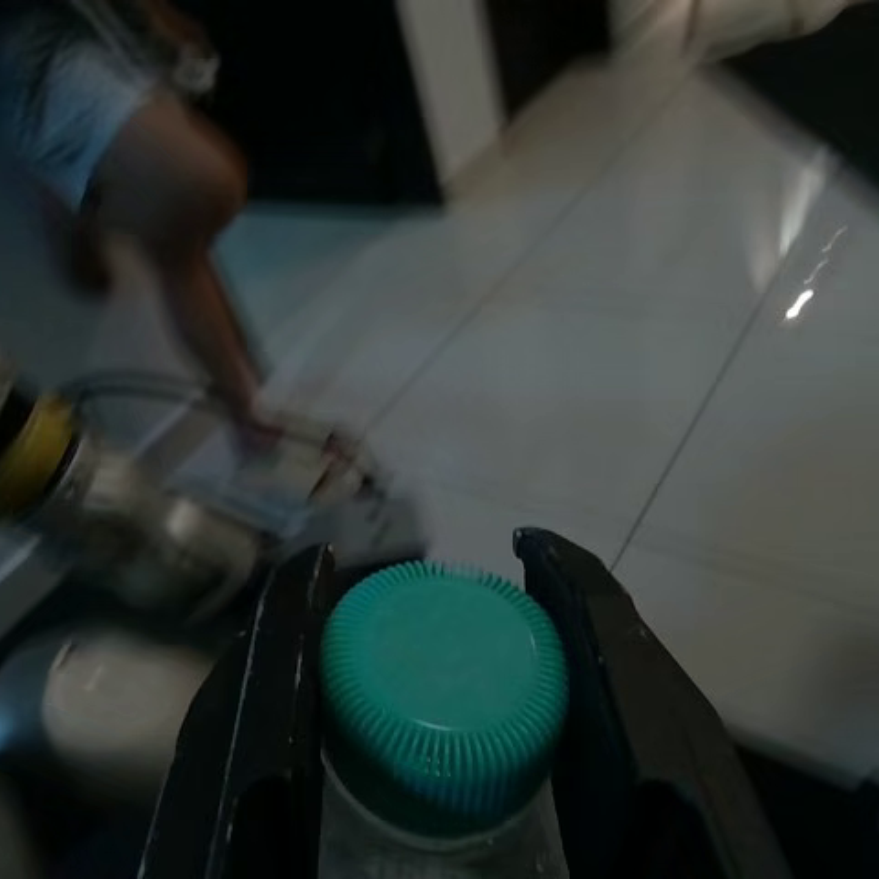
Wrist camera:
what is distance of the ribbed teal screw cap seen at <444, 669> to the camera It's 79 millimeters away.
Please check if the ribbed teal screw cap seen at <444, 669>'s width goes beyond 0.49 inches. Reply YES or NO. YES
